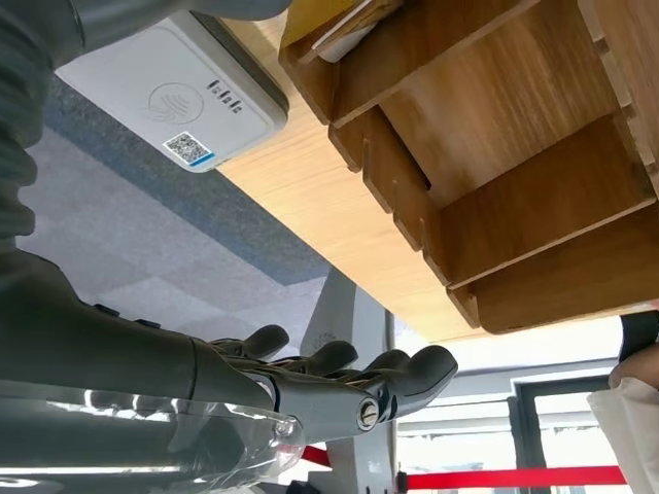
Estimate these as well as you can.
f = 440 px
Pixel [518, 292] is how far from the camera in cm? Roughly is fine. 23cm
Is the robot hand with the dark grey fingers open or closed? Open, fingers extended
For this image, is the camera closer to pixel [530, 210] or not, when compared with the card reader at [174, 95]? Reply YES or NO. YES
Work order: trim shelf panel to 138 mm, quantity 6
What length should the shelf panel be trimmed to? 138 mm
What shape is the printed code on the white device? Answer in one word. Square
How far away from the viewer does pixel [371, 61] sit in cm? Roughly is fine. 19cm
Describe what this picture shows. Dark grey robot hands are near a pale wooden tabletop that holds a brown wooden organizer with compartments and a white device, with windows and a red band in the background.
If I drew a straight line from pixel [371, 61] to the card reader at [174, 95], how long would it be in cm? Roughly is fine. 12cm
